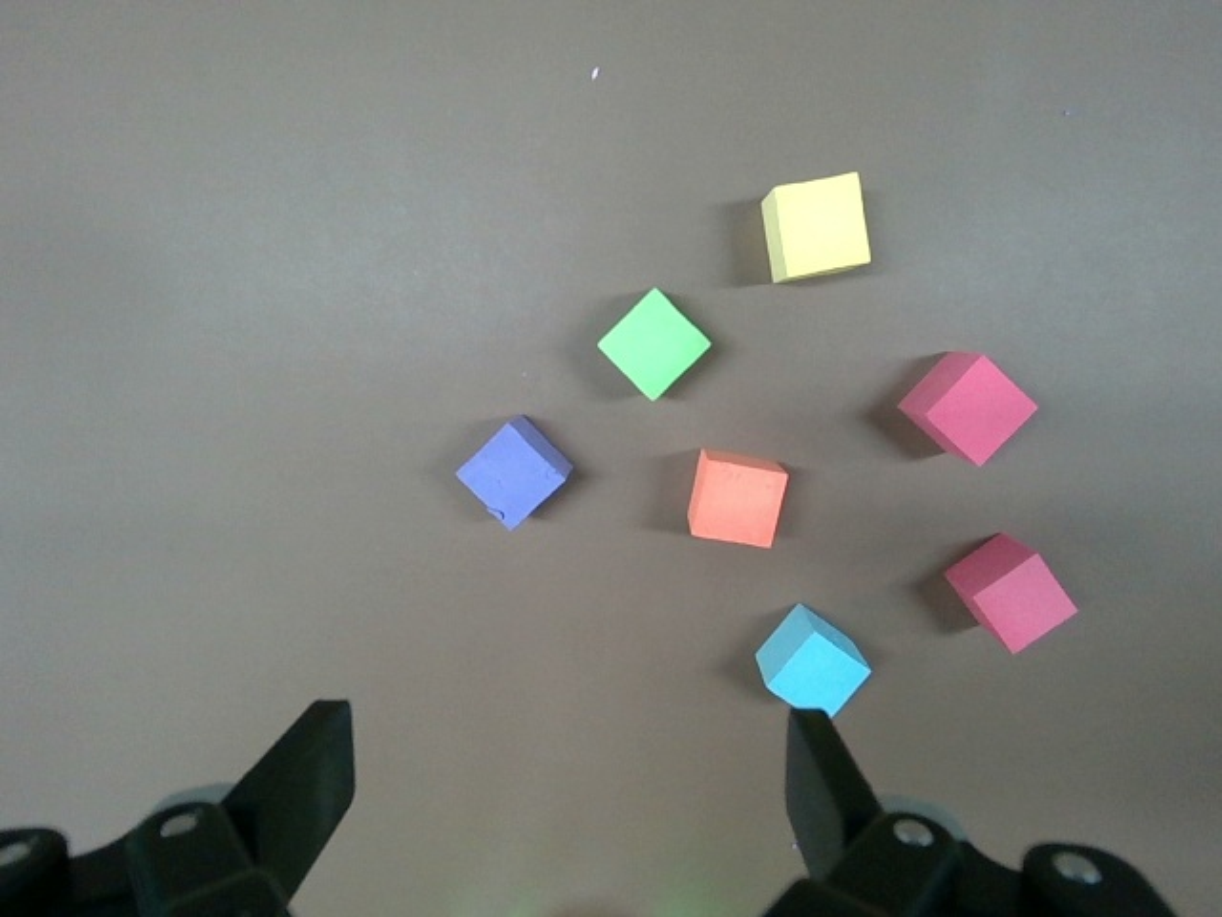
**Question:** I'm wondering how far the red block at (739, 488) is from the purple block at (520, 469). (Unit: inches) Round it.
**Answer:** The purple block at (520, 469) and the red block at (739, 488) are 7 inches apart.

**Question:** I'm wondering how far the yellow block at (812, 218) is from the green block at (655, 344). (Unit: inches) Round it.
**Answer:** The green block at (655, 344) and the yellow block at (812, 218) are 6 inches apart.

